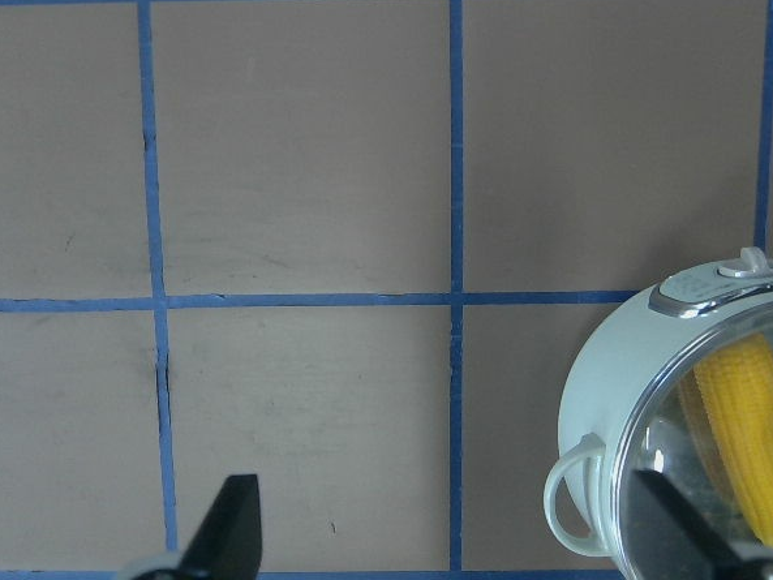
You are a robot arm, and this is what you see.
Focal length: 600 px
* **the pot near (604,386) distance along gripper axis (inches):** 9
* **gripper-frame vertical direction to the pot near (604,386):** down
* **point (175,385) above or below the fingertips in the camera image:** above
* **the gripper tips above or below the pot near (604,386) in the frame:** below
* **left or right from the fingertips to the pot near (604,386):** right
